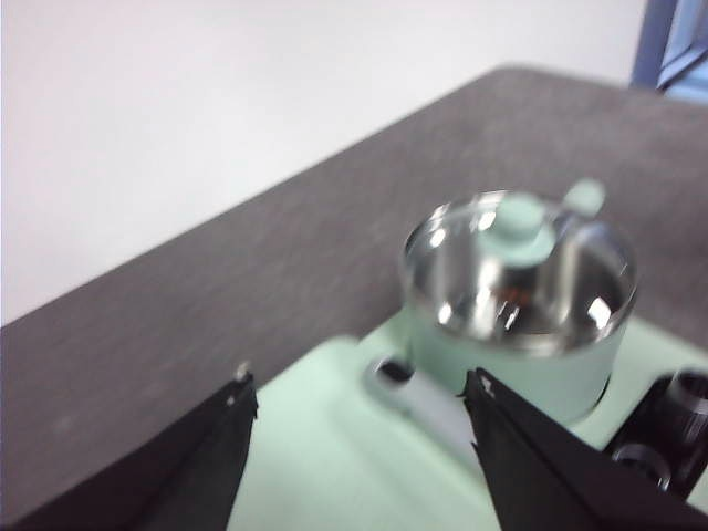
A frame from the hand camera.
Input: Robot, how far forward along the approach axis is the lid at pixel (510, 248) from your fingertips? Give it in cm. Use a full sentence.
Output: In the pointing direction, the distance still to close between the jaws and the lid at pixel (510, 248) is 21.4 centimetres.
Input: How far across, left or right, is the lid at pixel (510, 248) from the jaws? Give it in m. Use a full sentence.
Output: Lining my fingers up with the lid at pixel (510, 248) takes a sideways move of 0.098 metres to the right.
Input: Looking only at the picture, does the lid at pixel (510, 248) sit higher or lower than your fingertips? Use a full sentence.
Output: In the picture, the lid at pixel (510, 248) appears higher than the fingertips.
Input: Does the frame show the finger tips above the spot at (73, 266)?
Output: No.
